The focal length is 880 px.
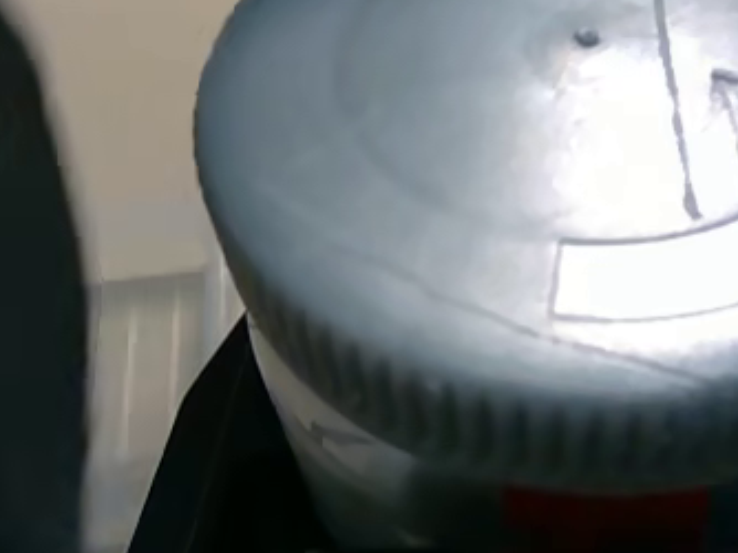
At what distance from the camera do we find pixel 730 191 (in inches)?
2.30

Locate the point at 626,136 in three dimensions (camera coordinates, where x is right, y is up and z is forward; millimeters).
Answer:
(19, 10, 62)

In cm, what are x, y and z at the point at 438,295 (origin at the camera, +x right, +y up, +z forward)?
(0.5, -0.1, 5.9)

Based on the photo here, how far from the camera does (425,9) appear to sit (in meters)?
0.071

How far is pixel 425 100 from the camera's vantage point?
6.6 cm

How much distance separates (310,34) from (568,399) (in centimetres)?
3.6

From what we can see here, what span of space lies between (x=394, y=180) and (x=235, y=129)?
0.013 m

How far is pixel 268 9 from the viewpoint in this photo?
7.4cm

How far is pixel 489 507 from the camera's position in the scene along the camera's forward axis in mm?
67

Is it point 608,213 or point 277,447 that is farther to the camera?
point 277,447

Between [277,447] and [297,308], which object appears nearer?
[297,308]

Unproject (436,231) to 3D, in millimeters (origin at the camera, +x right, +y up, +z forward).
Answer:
(5, 3, 61)

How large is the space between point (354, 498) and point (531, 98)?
0.037 metres

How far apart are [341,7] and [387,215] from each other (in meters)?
0.022

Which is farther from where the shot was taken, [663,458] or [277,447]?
[277,447]

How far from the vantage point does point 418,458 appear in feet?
0.213

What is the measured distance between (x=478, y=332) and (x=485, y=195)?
0.010 meters

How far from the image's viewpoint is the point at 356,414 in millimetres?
65

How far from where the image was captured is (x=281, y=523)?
0.089 m

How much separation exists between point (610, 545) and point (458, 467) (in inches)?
0.57

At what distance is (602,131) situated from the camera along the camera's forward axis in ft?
0.204
